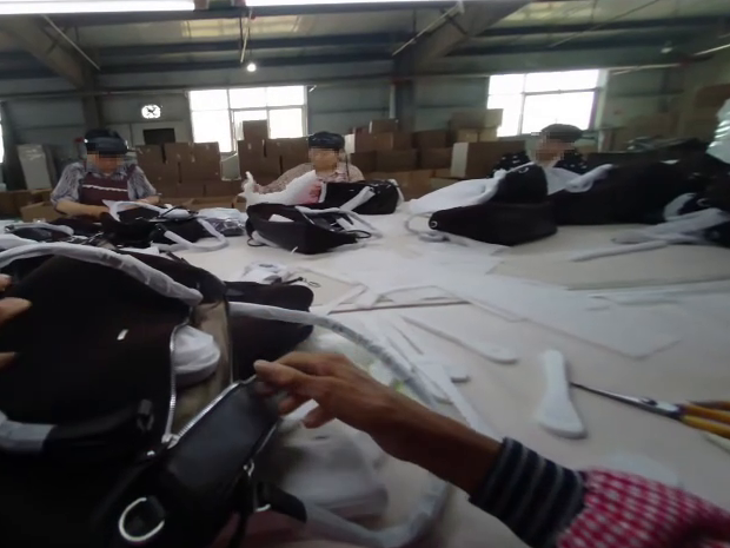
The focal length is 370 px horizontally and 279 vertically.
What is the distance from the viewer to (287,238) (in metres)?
1.03

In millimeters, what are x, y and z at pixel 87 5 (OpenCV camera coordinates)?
(-844, -1151, 797)

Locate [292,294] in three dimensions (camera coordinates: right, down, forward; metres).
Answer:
(-0.109, 0.044, 0.582)

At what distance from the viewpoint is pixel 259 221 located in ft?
3.46

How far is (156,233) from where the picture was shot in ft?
3.18

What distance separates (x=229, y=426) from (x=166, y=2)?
150.3 centimetres

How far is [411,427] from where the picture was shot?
0.31m

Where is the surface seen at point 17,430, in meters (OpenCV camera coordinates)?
(-0.239, 0.154, 0.225)

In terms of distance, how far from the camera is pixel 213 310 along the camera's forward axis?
0.43 m

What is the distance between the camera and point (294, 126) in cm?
553.6

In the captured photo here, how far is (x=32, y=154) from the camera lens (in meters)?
4.75

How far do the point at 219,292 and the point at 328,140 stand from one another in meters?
1.60

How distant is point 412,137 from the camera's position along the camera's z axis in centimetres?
702.4

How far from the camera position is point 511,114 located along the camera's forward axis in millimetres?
7987
